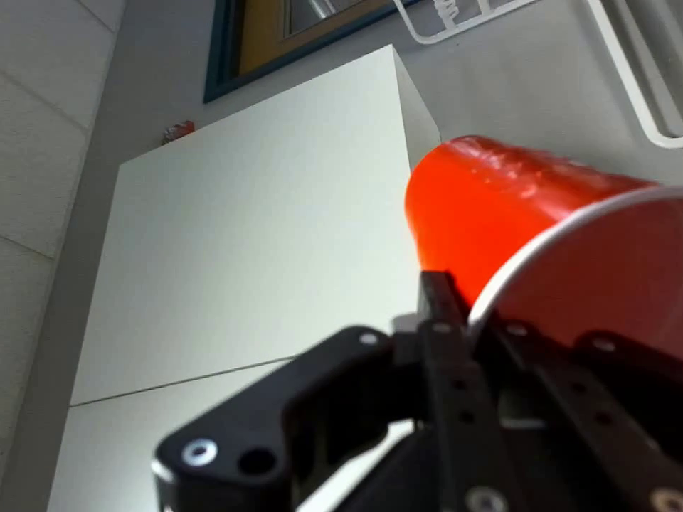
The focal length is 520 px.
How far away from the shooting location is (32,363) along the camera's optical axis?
133.4 cm

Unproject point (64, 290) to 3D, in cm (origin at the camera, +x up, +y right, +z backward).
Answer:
(-9.5, -76.3, -144.3)

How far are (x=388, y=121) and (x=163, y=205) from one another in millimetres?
495

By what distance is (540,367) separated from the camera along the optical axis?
10.6 cm

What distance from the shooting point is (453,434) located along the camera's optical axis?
8.3cm

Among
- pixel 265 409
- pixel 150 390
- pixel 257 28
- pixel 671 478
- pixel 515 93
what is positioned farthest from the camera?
pixel 257 28

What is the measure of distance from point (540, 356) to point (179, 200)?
40.79 inches

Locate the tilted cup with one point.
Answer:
(489,205)

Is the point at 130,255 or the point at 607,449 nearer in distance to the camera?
the point at 607,449

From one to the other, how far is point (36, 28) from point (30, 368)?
1047mm

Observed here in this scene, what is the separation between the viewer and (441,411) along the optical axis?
90 mm

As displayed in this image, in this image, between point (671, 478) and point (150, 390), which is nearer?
point (671, 478)

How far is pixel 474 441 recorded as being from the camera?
0.08 m

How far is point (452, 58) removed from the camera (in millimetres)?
1296

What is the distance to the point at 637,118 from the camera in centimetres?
100.7

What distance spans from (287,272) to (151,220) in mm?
371

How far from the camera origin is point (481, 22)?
51.11 inches

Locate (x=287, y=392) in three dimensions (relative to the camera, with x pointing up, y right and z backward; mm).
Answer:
(-26, -11, -101)
